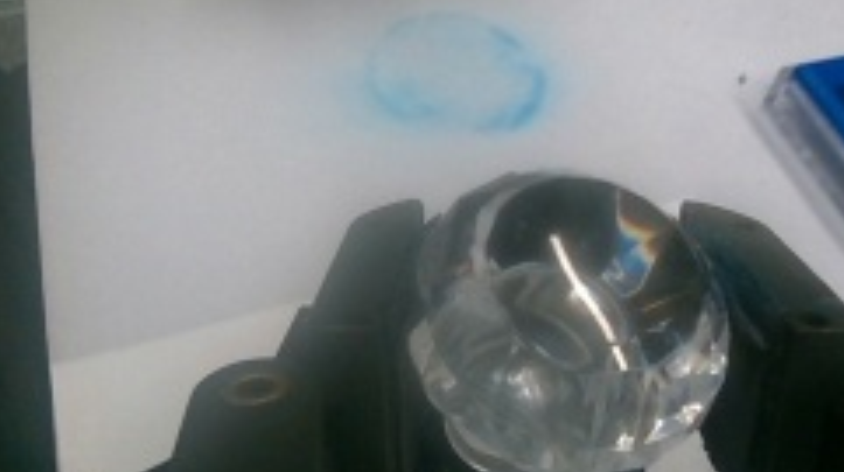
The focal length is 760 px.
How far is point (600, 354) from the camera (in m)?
0.080
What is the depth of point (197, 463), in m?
0.062
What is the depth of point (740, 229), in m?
0.097
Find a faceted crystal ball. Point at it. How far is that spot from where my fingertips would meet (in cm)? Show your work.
Where the fingertips would meet: at (548, 288), depth ~ 11.2 cm
Faceted crystal ball: at (569, 333), depth ~ 8.1 cm
Forward = object depth - fingertip depth = 8.1 - 11.2 = -3.1 cm
Right of the fingertips ~ 0.0 cm
Down from the fingertips ~ 0.3 cm
Distance = sqrt(forward**2 + right**2 + down**2) = sqrt((-3.1)**2 + 0.0**2 + 0.3**2) = 3.1 cm
